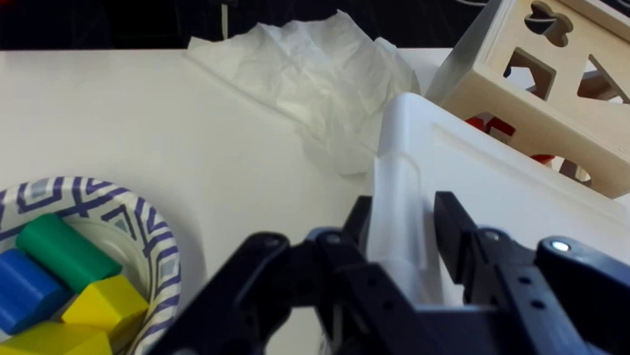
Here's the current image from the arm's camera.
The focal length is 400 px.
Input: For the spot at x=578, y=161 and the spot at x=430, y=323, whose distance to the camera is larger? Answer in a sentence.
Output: Of the spot at x=578, y=161 and the spot at x=430, y=323, the one sitting further away is the spot at x=578, y=161.
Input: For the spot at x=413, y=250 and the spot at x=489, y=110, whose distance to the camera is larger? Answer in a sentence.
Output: Of the spot at x=413, y=250 and the spot at x=489, y=110, the one sitting further away is the spot at x=489, y=110.
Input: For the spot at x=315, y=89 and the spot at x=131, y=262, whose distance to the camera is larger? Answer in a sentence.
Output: Of the spot at x=315, y=89 and the spot at x=131, y=262, the one sitting further away is the spot at x=315, y=89.
